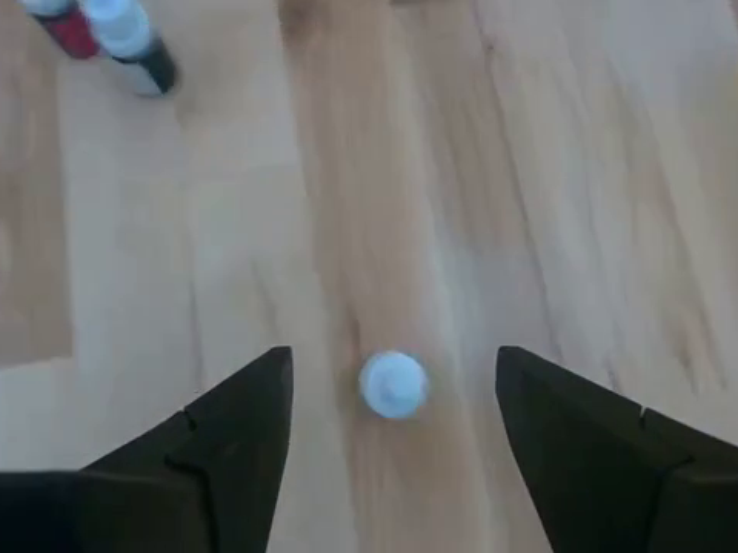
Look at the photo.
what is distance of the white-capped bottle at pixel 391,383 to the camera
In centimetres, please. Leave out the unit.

13.4

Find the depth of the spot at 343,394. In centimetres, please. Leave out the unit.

16.9

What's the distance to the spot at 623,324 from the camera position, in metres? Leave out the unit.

0.177

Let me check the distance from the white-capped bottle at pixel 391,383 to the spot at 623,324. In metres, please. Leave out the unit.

0.094

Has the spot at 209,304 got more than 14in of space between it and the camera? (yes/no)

No.

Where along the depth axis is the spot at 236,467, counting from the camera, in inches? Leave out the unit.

2.7

